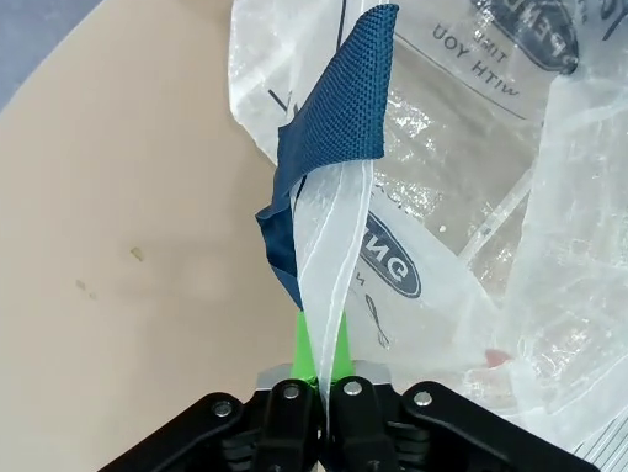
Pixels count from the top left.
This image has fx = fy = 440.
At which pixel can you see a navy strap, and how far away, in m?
(336, 109), 0.110 m
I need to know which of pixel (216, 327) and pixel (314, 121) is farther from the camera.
pixel (216, 327)
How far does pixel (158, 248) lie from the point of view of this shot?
approximately 0.349 m
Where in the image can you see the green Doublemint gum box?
This photo doesn't show any green Doublemint gum box.
